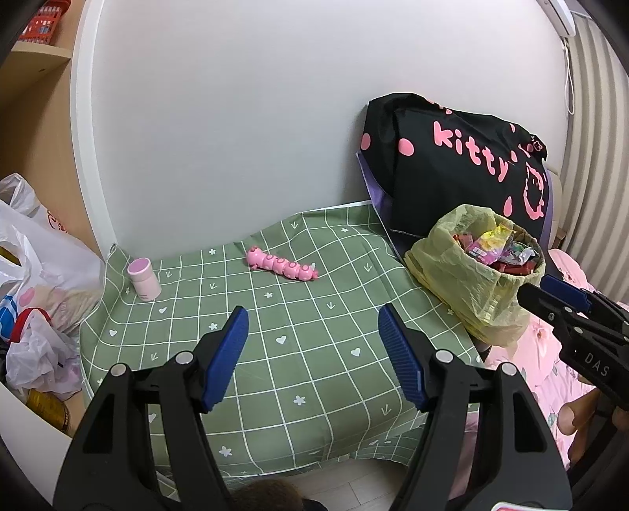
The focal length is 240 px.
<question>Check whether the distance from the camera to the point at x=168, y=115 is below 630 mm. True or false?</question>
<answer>True.</answer>
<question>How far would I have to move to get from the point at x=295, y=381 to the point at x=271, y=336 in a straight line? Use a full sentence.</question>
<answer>The 3D distance between the point at x=295, y=381 and the point at x=271, y=336 comes to 82 mm.</answer>
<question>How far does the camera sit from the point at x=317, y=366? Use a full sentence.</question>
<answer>From the viewpoint of this photo, the point at x=317, y=366 is 296 mm away.</answer>
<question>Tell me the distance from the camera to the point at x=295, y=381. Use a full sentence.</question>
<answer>In camera coordinates, the point at x=295, y=381 has a depth of 276 mm.</answer>
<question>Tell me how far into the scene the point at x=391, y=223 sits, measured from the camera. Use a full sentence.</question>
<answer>The distance from the camera to the point at x=391, y=223 is 467 mm.</answer>
